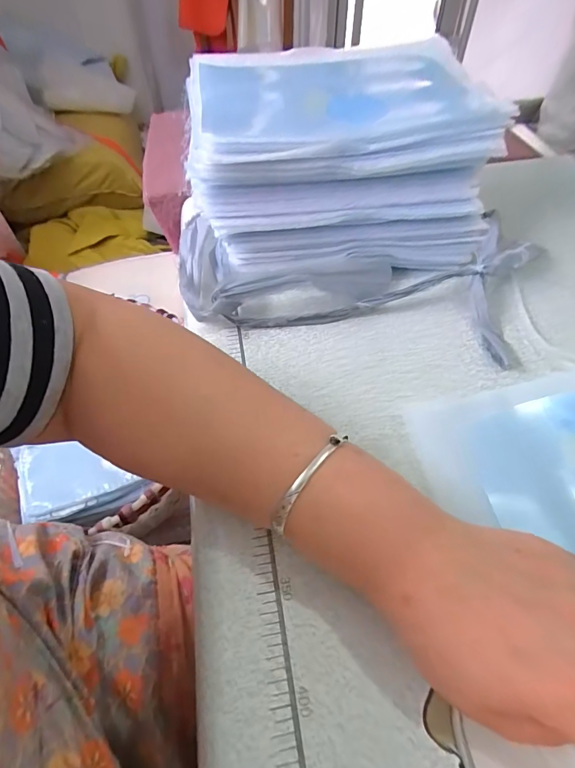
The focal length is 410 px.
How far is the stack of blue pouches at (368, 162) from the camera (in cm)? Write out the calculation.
Edge pixels: (186, 151), (502, 151)
Actual size ~ 28.3 cm
Size in the image = 502 - 186 = 316 px
Depth = focal length * actual size / size in the image = 410 * 28.3 / 316 = 36.7 cm
